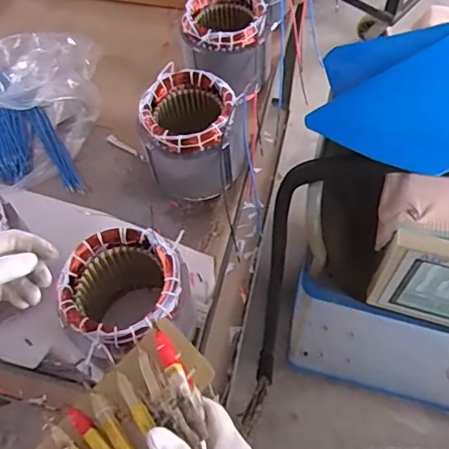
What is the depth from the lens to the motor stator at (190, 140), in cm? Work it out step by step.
Opposite edges: (190, 68), (190, 201)
Physical span across the line of sight ≈ 21.0 cm
Span in pixels = 201 - 68 = 133 px
Focal length ≈ 500 px
Depth = focal length · physical span / span in pixels = 500 · 21.0 / 133 = 78.9 cm
